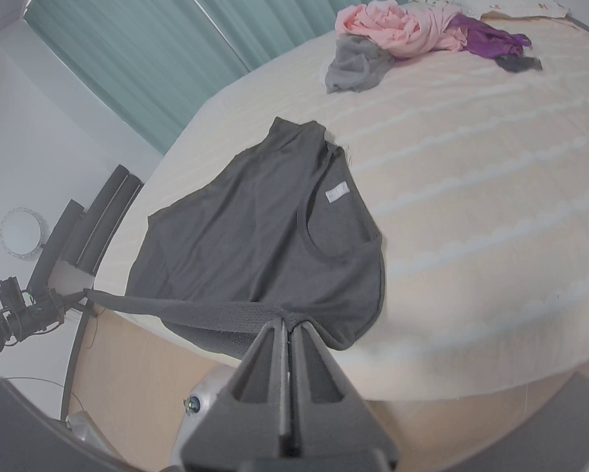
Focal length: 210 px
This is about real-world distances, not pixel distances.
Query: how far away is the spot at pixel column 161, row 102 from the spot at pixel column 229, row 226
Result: About 2.207 m.
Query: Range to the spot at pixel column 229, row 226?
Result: About 0.352 m.
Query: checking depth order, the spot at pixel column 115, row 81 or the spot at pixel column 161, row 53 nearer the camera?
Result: The spot at pixel column 161, row 53.
